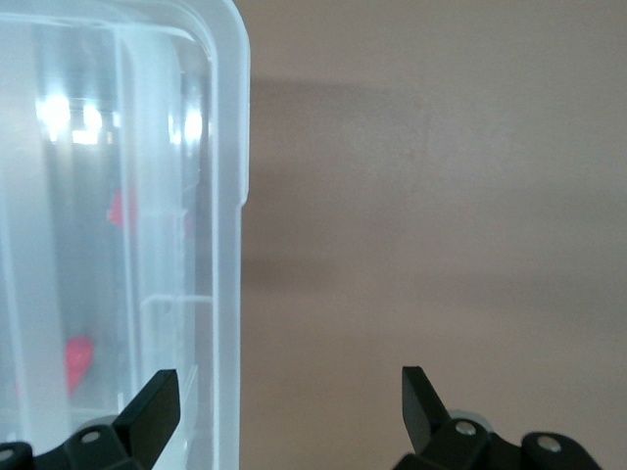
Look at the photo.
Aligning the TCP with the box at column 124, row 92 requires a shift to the left.
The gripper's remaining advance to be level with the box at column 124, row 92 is 15.4 cm.
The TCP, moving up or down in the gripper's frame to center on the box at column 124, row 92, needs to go 15.7 cm up.
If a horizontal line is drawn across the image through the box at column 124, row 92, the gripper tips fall below it.
